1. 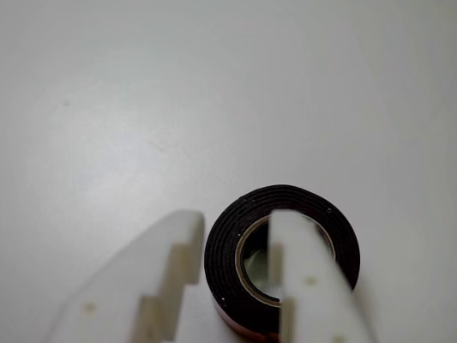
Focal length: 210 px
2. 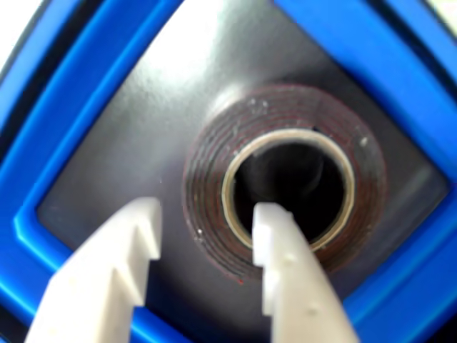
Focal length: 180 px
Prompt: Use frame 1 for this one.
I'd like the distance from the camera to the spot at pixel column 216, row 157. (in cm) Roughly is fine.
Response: 23 cm

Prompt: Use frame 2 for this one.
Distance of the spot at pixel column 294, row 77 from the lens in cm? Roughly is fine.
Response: 12 cm

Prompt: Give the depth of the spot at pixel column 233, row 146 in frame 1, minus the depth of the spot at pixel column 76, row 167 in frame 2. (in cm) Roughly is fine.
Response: 9 cm

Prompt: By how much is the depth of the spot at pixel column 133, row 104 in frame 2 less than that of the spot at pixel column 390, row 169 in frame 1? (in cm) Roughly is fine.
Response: 9 cm

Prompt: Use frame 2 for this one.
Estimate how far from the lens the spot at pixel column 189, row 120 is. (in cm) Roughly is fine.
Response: 13 cm

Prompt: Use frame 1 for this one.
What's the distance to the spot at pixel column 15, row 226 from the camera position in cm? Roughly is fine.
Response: 22 cm

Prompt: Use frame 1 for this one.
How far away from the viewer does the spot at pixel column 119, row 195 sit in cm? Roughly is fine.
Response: 22 cm

